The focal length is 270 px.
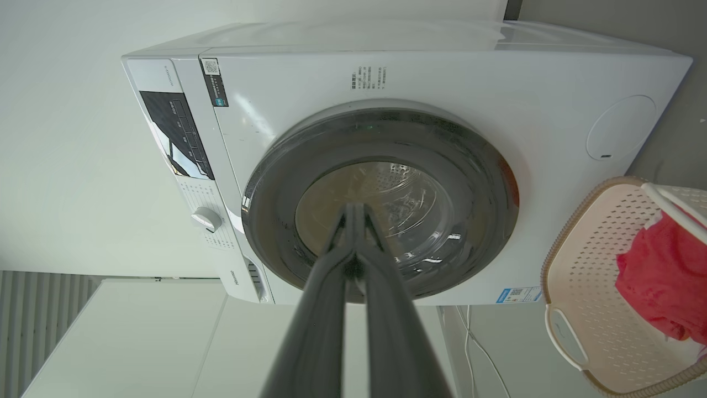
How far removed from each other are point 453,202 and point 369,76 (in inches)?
10.26

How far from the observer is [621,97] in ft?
1.278

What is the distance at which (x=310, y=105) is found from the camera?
39.9 cm

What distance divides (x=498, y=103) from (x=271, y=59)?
0.328 metres

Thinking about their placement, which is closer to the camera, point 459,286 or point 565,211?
point 565,211

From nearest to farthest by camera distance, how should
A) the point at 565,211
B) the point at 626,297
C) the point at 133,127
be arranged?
the point at 626,297
the point at 565,211
the point at 133,127

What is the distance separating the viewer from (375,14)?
0.819 meters

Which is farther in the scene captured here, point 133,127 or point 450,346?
point 450,346

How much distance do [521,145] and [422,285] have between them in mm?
352

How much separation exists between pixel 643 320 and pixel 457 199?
38.6cm

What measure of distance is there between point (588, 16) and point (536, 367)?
2.993 feet

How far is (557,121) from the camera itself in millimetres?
413

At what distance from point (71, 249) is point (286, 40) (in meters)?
1.924

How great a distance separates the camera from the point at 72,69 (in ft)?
3.015

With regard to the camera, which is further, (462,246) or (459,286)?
(459,286)

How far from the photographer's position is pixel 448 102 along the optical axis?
1.296 feet

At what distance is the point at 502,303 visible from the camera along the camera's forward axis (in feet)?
2.339

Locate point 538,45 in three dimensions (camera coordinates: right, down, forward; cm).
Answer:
(26.3, -21.1, 37.2)

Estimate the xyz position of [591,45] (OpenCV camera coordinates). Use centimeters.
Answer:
(34.4, -21.5, 37.2)

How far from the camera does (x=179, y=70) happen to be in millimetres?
374

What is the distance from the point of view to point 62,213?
134.1 centimetres

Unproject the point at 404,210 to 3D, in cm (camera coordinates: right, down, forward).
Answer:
(11.3, 3.0, 58.5)

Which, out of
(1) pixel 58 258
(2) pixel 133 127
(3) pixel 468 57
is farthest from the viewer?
(1) pixel 58 258
